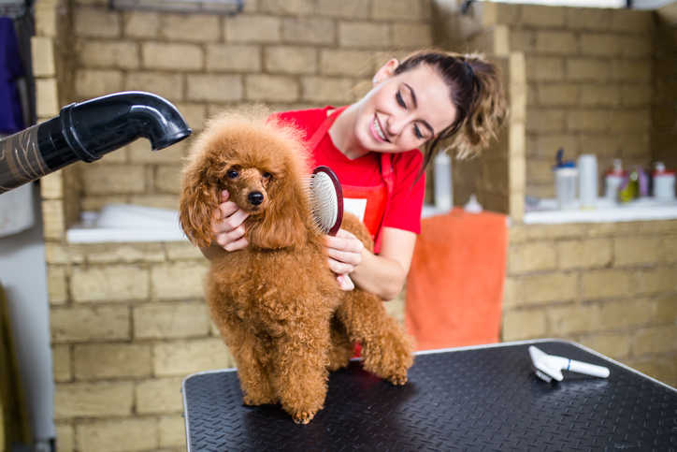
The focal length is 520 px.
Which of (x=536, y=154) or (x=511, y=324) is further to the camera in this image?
(x=536, y=154)

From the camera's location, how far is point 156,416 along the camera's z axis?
86.1 inches

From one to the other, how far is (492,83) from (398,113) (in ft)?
0.86

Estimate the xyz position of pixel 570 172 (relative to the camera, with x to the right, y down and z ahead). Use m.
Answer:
(1.14, -0.26, 2.54)

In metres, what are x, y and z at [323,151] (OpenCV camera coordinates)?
(-0.04, -0.18, 1.23)

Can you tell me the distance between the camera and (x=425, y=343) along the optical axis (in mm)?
2258

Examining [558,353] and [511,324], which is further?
[511,324]

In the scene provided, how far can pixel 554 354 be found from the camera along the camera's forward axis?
4.34 ft

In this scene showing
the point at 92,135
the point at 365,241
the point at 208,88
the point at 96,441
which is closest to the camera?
the point at 92,135

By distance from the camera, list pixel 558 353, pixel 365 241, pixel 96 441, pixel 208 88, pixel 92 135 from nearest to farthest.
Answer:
1. pixel 92 135
2. pixel 365 241
3. pixel 558 353
4. pixel 96 441
5. pixel 208 88

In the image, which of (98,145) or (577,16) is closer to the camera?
(98,145)

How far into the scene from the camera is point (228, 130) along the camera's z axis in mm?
846

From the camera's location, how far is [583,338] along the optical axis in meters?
2.47

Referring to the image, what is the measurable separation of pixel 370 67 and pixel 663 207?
164cm

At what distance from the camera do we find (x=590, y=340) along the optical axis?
248cm

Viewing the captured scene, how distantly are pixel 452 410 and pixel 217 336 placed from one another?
4.54 ft

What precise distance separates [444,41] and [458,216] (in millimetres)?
1032

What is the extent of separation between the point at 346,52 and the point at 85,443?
7.36 feet

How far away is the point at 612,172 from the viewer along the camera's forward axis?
2.96 meters

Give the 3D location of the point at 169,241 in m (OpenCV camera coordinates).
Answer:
(-0.67, 0.06, 2.07)

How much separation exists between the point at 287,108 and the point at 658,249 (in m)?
1.97

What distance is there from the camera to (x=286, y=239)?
827 millimetres

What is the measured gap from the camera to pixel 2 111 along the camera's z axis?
2113 mm
